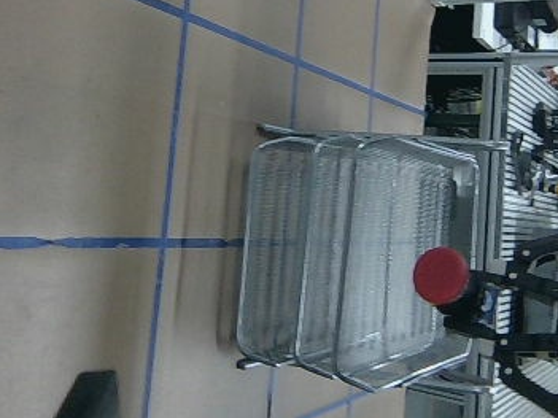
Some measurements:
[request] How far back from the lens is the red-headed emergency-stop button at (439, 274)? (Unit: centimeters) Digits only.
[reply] 60.5
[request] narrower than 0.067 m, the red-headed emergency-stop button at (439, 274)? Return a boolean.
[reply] True
